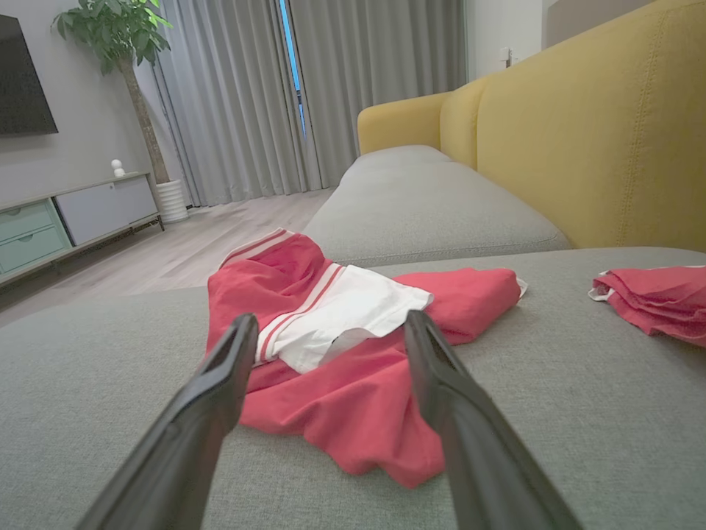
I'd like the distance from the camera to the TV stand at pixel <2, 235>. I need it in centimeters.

173.0

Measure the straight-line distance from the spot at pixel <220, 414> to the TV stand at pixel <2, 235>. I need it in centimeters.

244.8

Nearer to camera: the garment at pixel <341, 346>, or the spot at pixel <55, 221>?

garment at pixel <341, 346>

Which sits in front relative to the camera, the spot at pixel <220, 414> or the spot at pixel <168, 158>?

spot at pixel <220, 414>

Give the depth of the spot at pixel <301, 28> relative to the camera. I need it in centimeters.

341.1

